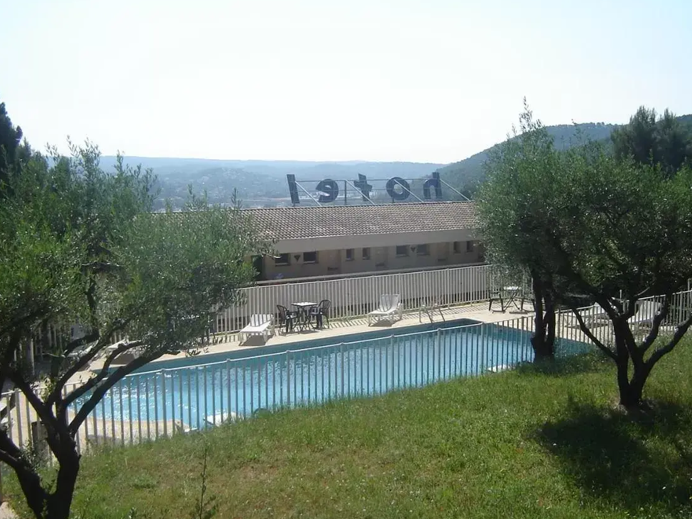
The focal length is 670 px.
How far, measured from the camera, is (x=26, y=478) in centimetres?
566

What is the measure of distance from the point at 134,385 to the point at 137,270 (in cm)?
452

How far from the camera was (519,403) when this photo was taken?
9570 millimetres

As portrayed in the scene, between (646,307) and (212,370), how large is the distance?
10.7 meters

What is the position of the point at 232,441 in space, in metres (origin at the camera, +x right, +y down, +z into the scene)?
(-1.43, 2.30, 8.41)

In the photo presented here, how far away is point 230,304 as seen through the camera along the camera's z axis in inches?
241

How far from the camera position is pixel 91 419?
32.3ft

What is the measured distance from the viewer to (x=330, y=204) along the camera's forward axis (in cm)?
2854

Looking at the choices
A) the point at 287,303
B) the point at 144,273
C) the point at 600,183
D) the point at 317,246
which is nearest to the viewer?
the point at 144,273

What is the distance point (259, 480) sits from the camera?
7274mm

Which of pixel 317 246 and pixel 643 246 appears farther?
pixel 317 246

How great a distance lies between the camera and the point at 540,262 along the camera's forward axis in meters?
8.85

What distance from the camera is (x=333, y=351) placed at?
37.7 ft

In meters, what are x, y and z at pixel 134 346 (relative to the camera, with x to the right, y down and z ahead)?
(-1.82, 0.75, 5.73)

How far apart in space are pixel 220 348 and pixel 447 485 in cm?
971

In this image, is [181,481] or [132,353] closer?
[181,481]

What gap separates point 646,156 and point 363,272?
18.7m

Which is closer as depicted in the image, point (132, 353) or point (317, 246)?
point (132, 353)

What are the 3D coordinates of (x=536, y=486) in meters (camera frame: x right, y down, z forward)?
(1.98, 2.36, 6.90)

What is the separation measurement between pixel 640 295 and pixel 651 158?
2210 millimetres

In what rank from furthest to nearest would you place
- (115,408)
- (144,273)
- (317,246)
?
1. (317,246)
2. (115,408)
3. (144,273)

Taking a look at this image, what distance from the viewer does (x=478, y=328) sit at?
12.9m

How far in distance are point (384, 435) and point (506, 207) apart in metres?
3.42
